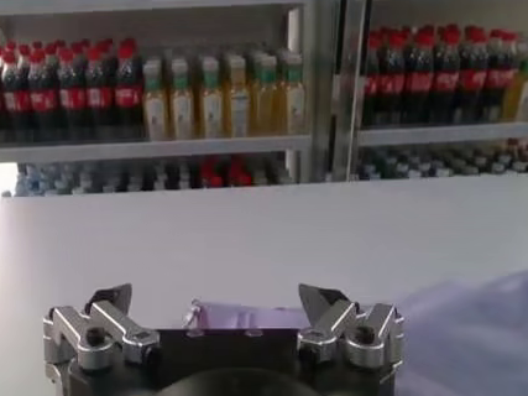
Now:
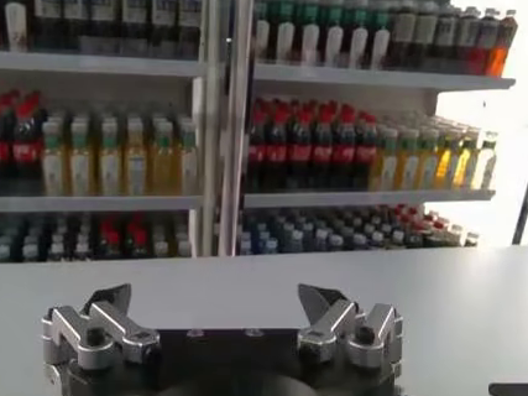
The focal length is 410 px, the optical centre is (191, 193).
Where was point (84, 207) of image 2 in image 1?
[188, 151]
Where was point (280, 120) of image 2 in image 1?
[397, 45]
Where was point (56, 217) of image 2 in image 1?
[155, 164]
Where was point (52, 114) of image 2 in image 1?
[152, 56]
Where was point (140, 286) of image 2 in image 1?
[287, 210]
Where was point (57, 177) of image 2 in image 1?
[159, 120]
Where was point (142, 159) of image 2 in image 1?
[245, 97]
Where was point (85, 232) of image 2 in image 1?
[185, 179]
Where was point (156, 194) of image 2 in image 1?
[260, 135]
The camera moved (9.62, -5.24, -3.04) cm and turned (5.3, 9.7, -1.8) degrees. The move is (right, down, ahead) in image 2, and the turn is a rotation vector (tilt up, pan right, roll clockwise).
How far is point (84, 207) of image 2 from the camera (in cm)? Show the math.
Match in image 1: (188, 151)
Lens distortion: small
Without the rotation = (188, 151) rotated by (-5.3, -9.7, 1.8) degrees = (119, 188)
Parallax in x = 119 - 84 = 35 px
Pixels from centre = 119 - 191 = -72 px
Depth = (focal length * move right - pixels from centre * move ahead) / parallax = (410 * 9.62 - (-72) * (-3.04)) / 35 = (3944.2 - 218.88) / 35 = 3725.32 / 35 = 106.4 cm
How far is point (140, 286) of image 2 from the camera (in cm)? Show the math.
Match in image 1: (287, 210)
Lens distortion: small
Without the rotation = (287, 210) rotated by (-5.3, -9.7, 1.8) degrees = (215, 249)
Parallax in x = 215 - 140 = 75 px
Pixels from centre = 215 - 191 = 24 px
Depth = (focal length * move right - pixels from centre * move ahead) / parallax = (410 * 9.62 - 24 * (-3.04)) / 75 = (3944.2 - (-72.96)) / 75 = 4017.16 / 75 = 53.6 cm
